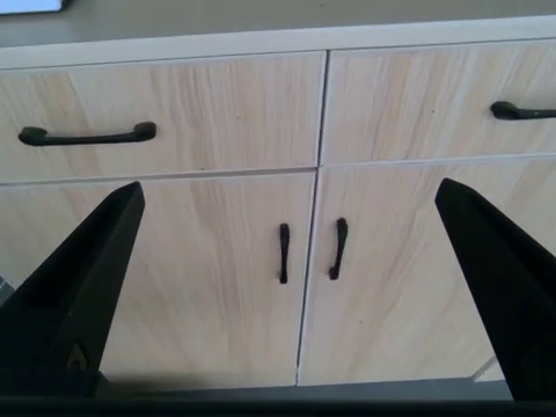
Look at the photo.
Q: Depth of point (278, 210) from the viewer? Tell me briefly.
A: 48.9 centimeters.
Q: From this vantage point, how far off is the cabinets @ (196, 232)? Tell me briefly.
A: About 51.1 centimeters from the camera.
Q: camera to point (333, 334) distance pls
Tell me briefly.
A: Roughly 86.2 centimeters.
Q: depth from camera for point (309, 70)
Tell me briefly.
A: Depth: 33.9 centimeters.
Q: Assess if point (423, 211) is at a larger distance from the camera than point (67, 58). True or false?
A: true
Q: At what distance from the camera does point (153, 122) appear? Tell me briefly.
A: The camera is 36.3 centimeters from point (153, 122).
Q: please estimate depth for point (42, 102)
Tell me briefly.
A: I'd say 33.4 centimeters.
